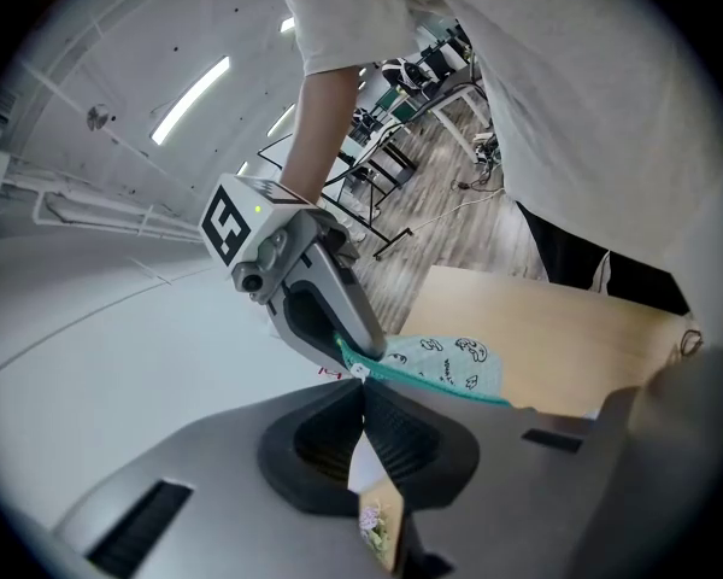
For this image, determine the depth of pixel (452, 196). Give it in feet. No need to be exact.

6

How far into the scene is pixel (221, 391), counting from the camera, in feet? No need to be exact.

3

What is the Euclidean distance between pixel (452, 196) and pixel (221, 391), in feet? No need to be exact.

8

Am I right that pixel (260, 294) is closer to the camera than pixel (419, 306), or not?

Yes

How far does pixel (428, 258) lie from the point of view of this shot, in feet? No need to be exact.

5

